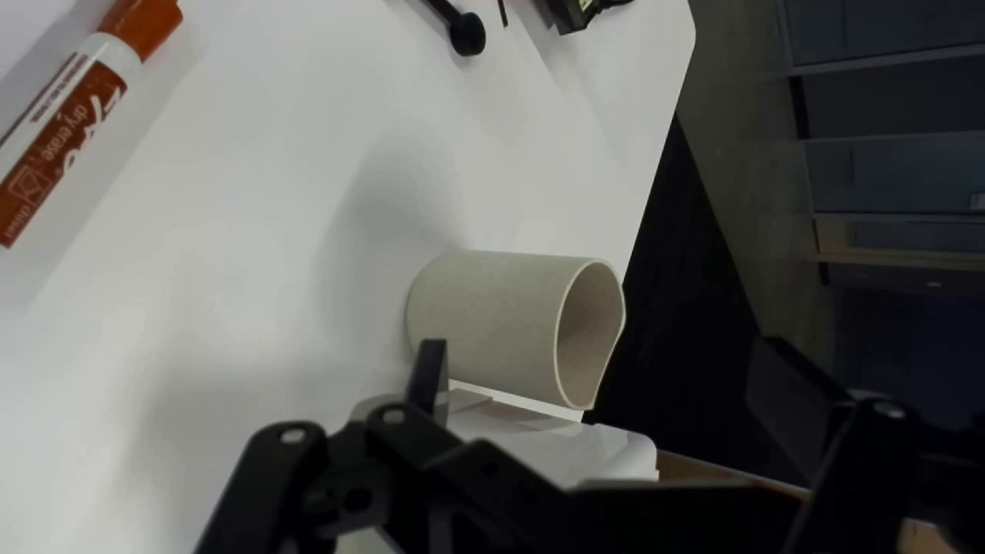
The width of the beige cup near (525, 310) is 2.8 in.
